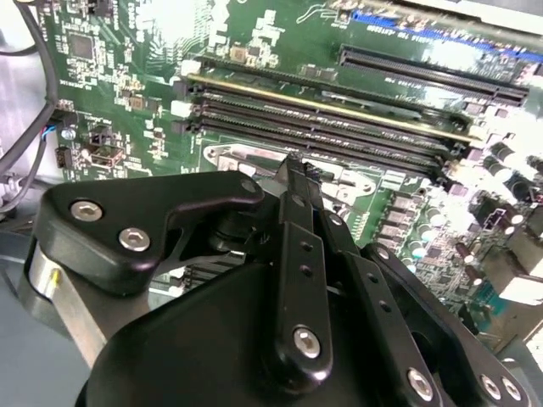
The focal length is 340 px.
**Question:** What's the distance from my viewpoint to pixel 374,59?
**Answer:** 15.4 centimeters

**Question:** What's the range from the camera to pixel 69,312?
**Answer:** 7.0 centimeters

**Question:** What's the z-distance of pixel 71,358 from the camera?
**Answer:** 20.4 centimeters

